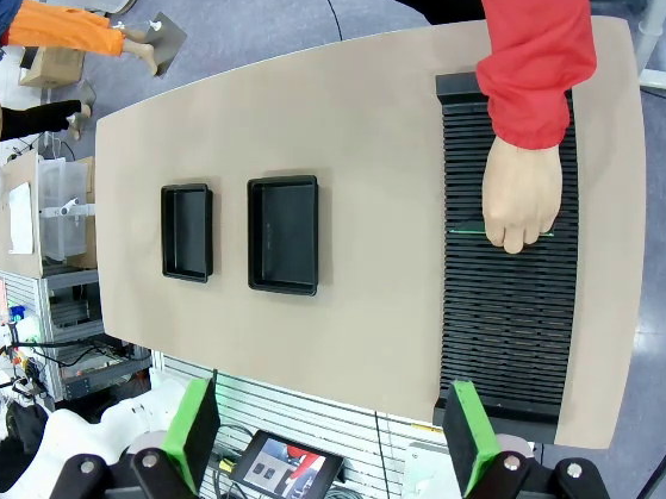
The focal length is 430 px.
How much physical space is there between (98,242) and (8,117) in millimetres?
2007

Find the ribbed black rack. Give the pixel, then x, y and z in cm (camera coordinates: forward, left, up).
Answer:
(511, 285), at (52.2, -23.3, -4.5)

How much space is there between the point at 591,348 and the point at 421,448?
0.414 metres

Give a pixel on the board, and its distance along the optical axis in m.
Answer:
(470,229), 0.545 m

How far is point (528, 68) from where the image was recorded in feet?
1.061

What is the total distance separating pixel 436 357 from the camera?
0.603 metres

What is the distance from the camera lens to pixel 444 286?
0.568 m

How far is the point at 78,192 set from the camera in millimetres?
2027

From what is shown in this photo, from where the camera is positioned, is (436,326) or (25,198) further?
(25,198)

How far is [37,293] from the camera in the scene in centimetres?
165.6

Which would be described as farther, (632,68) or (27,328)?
(27,328)

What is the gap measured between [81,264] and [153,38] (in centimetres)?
132.6

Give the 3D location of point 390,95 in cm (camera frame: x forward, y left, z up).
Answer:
(60.7, -8.5, 23.0)

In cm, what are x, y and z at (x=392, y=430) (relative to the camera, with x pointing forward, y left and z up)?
(79.8, -12.1, -36.2)

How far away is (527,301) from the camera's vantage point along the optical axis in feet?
1.682

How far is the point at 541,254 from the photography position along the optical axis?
499 millimetres

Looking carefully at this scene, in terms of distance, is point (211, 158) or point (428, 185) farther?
point (211, 158)

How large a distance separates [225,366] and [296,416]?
22.1 centimetres

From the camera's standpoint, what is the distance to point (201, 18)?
6.370 feet

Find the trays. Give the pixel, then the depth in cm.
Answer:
[187,231], 84.4 cm
